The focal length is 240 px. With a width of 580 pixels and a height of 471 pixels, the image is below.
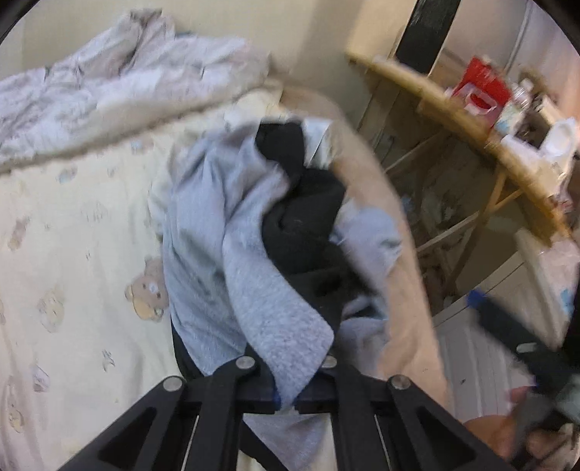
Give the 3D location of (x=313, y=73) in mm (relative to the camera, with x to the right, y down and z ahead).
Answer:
(95, -647, 786)

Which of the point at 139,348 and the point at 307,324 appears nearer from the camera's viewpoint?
the point at 307,324

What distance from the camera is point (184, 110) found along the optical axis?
0.43 metres

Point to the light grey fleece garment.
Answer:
[246, 252]

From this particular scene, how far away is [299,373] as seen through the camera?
0.269 feet

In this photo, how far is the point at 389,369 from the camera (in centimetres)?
21.9

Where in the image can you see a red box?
[481,83]

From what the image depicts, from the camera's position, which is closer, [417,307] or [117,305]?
[117,305]

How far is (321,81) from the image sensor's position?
813mm

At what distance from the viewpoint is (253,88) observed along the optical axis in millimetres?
560

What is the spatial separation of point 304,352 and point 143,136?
500 millimetres

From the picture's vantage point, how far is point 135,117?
360 mm

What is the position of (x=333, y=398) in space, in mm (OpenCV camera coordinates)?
(16, 57, 68)

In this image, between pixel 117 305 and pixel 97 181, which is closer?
pixel 117 305

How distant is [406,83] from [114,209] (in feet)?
2.13

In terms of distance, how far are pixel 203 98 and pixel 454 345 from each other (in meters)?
0.87

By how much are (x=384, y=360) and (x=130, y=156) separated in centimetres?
50.5

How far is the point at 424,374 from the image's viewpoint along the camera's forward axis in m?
0.22

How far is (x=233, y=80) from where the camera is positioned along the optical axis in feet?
1.67
